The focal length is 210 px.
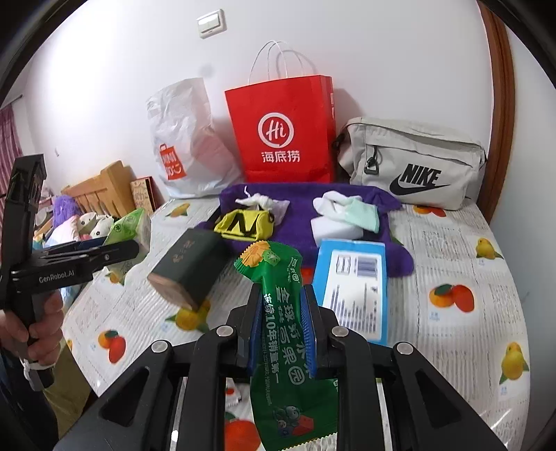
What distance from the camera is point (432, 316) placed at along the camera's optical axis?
224mm

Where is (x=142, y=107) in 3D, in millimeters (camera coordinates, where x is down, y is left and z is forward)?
(-511, 554, 597)

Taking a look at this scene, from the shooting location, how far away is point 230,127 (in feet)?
1.918

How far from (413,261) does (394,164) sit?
0.207m

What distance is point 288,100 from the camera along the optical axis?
38.6cm

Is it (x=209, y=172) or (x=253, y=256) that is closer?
(x=253, y=256)

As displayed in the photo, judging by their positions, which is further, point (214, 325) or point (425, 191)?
point (425, 191)

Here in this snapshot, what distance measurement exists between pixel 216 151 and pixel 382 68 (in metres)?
0.482

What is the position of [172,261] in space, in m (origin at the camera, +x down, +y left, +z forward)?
(0.038, 0.165, 0.292)

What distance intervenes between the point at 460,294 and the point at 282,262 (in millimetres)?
299

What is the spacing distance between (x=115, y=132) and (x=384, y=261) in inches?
46.14

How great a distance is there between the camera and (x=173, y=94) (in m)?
0.370

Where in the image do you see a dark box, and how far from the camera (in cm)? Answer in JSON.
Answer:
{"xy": [191, 271], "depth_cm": 27.7}

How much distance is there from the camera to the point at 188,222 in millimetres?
490

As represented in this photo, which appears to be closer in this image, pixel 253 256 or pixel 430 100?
pixel 253 256

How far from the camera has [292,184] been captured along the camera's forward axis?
0.479 meters

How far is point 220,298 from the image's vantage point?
1.005 ft

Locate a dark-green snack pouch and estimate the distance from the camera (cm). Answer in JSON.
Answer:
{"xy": [283, 340], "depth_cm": 9.7}

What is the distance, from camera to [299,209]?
1.475ft
